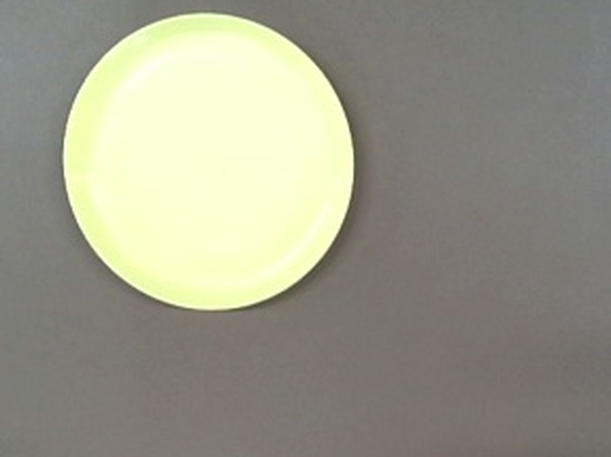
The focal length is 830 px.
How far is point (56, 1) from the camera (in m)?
0.522
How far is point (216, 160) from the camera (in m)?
0.538
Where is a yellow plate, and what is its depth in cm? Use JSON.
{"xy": [209, 149], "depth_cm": 53.7}
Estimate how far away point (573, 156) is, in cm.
53.9
